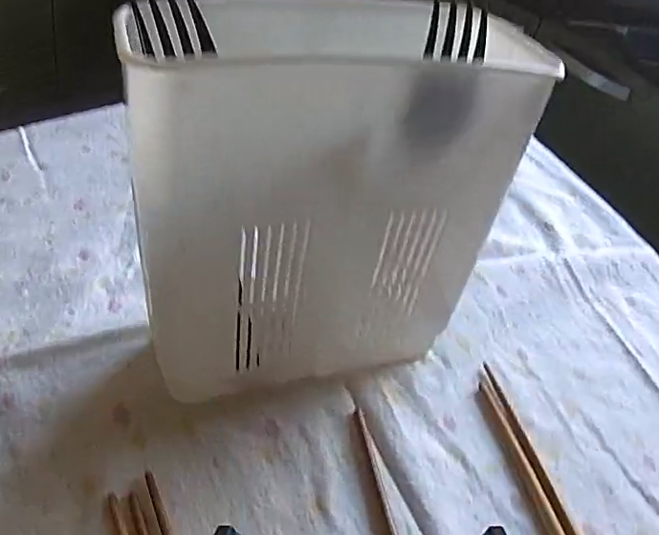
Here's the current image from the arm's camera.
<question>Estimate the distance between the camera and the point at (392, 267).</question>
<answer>23.1 centimeters.</answer>
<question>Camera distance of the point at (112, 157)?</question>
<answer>39.4 centimeters.</answer>
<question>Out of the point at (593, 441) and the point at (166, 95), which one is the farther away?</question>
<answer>The point at (593, 441).</answer>
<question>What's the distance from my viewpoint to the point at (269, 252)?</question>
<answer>20.3 centimeters.</answer>
